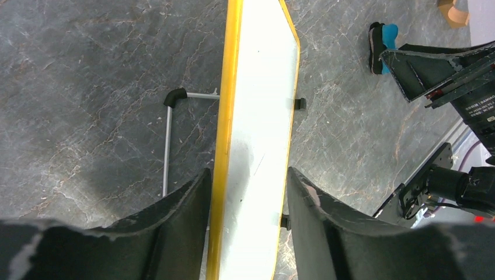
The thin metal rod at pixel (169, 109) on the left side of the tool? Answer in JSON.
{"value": true}
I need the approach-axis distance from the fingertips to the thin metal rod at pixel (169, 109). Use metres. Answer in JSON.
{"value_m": 0.110}
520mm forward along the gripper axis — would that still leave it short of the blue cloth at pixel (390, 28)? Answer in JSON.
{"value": false}
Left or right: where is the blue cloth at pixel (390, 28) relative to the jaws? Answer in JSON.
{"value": "right"}
